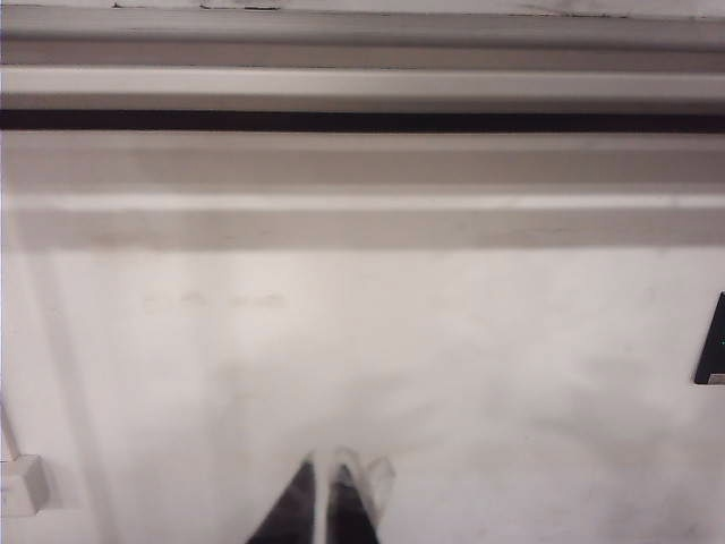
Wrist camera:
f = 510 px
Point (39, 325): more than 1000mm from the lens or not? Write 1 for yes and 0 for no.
0
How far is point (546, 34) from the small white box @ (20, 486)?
609mm
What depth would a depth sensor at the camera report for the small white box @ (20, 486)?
507mm
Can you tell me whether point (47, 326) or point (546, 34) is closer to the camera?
Point (546, 34)
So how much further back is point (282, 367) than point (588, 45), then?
165mm
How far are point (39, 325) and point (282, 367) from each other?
215mm
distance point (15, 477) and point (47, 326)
170mm
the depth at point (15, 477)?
500mm
